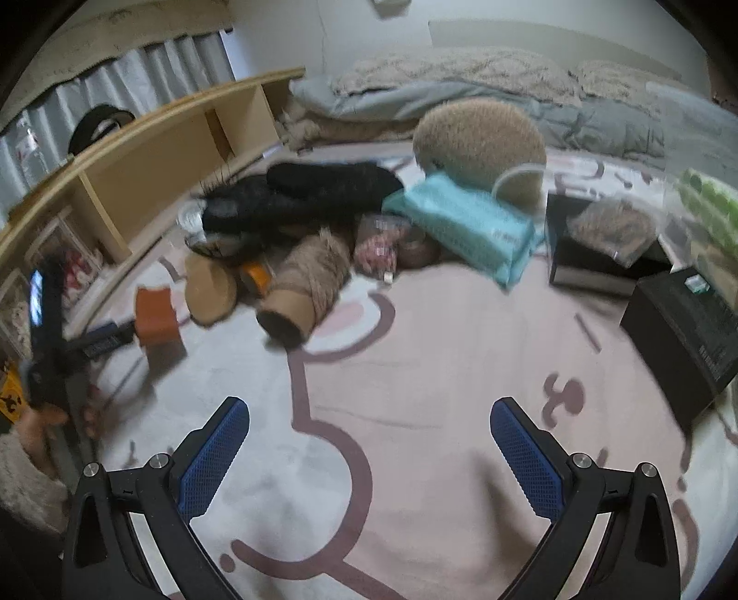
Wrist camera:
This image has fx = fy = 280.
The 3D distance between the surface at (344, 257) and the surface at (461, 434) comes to 7 in.
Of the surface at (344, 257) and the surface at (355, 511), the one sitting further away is the surface at (344, 257).
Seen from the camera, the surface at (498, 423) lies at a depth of 4 in.
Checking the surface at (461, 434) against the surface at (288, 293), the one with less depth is the surface at (461, 434).
